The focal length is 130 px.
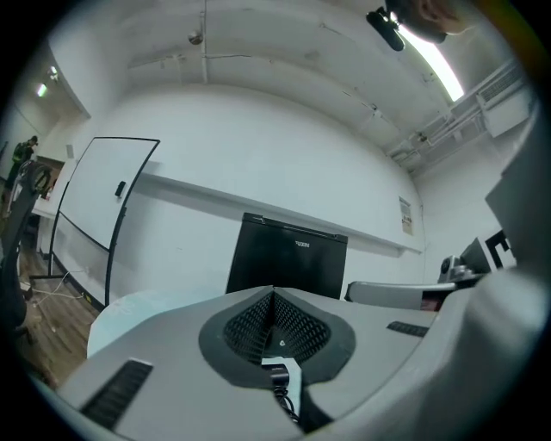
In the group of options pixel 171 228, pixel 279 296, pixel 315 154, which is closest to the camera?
pixel 279 296

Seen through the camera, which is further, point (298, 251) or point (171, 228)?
point (171, 228)

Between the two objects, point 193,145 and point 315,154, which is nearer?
point 193,145

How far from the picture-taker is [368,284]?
102 millimetres

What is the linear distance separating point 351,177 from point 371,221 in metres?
0.545

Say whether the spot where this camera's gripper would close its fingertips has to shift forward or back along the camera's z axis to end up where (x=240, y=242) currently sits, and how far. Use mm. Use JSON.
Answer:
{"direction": "forward", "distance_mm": 275}

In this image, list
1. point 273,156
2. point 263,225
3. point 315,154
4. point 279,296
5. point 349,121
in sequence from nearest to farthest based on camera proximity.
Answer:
point 279,296 < point 263,225 < point 273,156 < point 315,154 < point 349,121

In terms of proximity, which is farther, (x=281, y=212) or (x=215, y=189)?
(x=281, y=212)

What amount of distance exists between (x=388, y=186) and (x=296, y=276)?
204.7 centimetres

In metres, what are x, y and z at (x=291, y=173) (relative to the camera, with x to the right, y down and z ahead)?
(0.144, -0.409, 1.087)

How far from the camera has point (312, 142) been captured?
49.24 inches

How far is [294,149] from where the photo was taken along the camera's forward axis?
1.161 meters

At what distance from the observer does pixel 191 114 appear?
982 mm

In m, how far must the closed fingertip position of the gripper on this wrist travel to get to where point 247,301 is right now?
0.040

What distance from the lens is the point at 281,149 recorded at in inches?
44.14

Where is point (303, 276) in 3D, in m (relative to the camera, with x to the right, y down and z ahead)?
(0.092, 0.183, 0.395)

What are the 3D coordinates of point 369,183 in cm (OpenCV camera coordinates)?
(117.7, -46.5, 136.7)

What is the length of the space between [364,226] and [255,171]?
1.195 meters

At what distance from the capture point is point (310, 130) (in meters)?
1.292

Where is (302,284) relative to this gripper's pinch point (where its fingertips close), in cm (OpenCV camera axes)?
(8.2, 15.5, 28.0)

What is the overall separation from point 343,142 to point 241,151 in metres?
1.292

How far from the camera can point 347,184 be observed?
1.241 meters

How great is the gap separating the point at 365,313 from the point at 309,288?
0.386m

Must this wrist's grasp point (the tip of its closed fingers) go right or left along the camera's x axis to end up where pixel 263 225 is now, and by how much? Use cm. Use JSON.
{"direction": "left", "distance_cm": 4.3}

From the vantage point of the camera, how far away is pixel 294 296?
0.084 metres

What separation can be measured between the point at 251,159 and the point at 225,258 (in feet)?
2.734

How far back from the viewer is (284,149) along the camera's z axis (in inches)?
44.42
